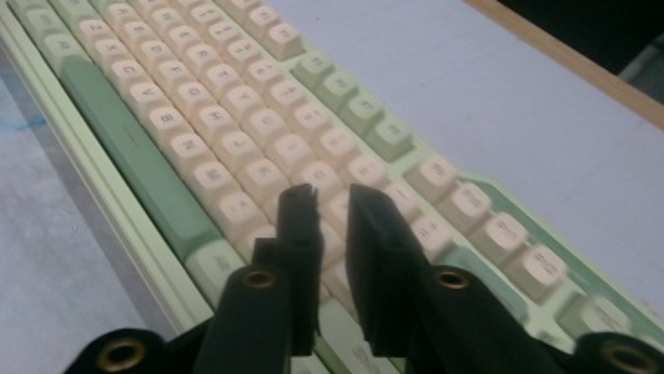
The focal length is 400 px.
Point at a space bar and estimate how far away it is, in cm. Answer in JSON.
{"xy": [187, 229], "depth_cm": 14.5}
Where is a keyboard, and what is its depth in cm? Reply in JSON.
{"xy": [207, 113], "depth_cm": 17.9}
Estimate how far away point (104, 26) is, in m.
0.20
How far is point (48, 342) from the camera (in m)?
0.14
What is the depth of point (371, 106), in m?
0.19
